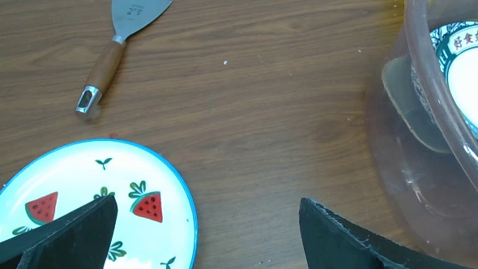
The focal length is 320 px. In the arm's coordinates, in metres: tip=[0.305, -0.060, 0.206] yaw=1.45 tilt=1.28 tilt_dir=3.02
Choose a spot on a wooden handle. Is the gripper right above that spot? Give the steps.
Wooden handle: at (104, 69)
Going straight down, the gripper lands at: (211, 257)
Gap right in the picture ≈ -0.133 m
Gap up in the picture ≈ 0.216 m
Picture right, in the arm's axes = (cos(yaw), sin(yaw)) = (cos(1.45), sin(1.45)) = (0.121, 0.993)
Picture up, in the arm's axes = (-sin(yaw), cos(yaw)) = (-0.993, 0.121)
Move = gap right × picture right + gap up × picture up = -0.133 × (0.121, 0.993) + 0.216 × (-0.993, 0.121) = (-0.231, -0.106) m
Target = tip + move = (0.305, -0.060) + (-0.231, -0.106) = (0.074, -0.166) m
Length of the move = √((-0.231)² + (-0.106)²) = 0.254 m
Lined up (within 0.02 m)? 0.254 ≥ 0.02, so no
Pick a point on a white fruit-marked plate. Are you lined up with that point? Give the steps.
White fruit-marked plate: at (149, 263)
Going straight down, the gripper lands at: (211, 257)
Gap right in the picture ≈ -0.058 m
Gap up in the picture ≈ -0.008 m
Picture right, in the arm's axes = (cos(yaw), sin(yaw)) = (cos(1.45), sin(1.45)) = (0.121, 0.993)
Picture up, in the arm's axes = (-sin(yaw), cos(yaw)) = (-0.993, 0.121)
Move = gap right × picture right + gap up × picture up = -0.058 × (0.121, 0.993) + (-0.008) × (-0.993, 0.121) = (0.001, -0.059) m
Target = tip + move = (0.305, -0.060) + (0.001, -0.059) = (0.306, -0.119) m
Length of the move = √(0.001² + (-0.059)²) = 0.059 m
Lined up (within 0.02 m)? 0.059 ≥ 0.02, so no
